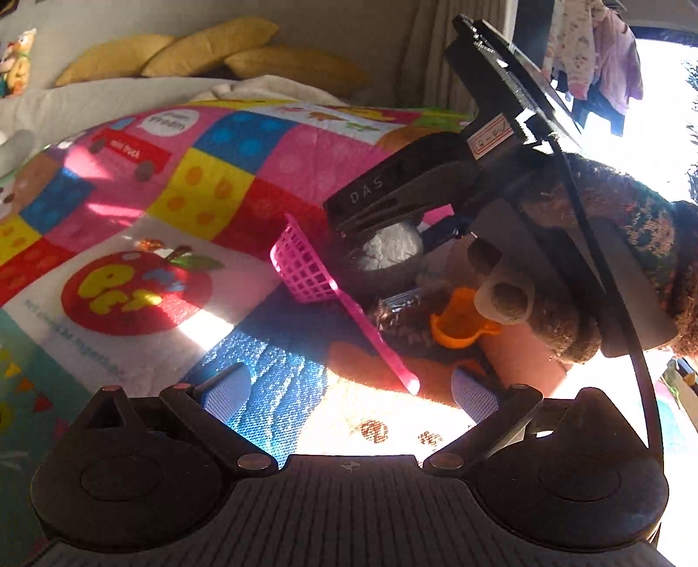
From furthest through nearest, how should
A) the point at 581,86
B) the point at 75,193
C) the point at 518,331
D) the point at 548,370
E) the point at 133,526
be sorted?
the point at 581,86 → the point at 75,193 → the point at 518,331 → the point at 548,370 → the point at 133,526

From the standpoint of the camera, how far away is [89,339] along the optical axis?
0.502 ft

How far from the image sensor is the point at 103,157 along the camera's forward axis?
1.022ft

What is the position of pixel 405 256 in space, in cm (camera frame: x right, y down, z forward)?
(4.4, -2.3, 24.8)

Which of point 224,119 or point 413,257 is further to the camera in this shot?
point 224,119

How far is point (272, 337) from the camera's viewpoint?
210 millimetres

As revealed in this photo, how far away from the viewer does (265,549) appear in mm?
37

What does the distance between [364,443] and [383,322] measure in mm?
106

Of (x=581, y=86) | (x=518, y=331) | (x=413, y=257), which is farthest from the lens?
(x=581, y=86)

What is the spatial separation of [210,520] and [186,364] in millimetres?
142

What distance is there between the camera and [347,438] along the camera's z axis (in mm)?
156

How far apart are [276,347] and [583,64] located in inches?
70.52

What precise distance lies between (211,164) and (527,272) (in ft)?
1.113

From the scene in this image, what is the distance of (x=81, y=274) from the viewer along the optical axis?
20.6 cm

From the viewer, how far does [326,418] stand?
16.3 cm

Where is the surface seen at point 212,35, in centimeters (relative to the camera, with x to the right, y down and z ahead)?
(-39.9, -73.6, 68.3)

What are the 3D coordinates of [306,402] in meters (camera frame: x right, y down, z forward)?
(-0.023, 0.064, 0.171)

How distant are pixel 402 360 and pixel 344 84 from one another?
90.1 centimetres

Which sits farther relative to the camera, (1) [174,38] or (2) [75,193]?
(1) [174,38]

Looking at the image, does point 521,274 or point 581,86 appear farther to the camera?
point 581,86

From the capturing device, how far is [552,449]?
0.053 meters

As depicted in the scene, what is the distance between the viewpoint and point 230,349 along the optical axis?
0.189 m

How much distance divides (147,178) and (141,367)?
0.275 meters
